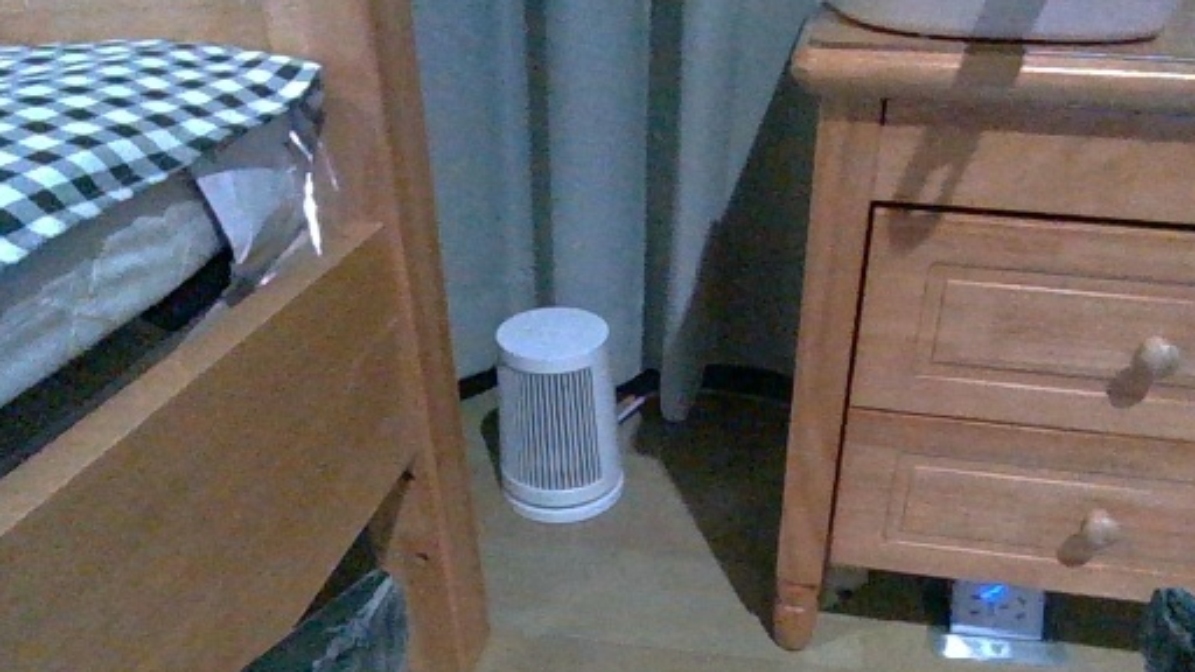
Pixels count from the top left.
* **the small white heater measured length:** 21.3cm.
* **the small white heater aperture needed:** 11.6cm.
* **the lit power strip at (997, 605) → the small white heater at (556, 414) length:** 43.6cm.
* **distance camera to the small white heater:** 90.1cm.
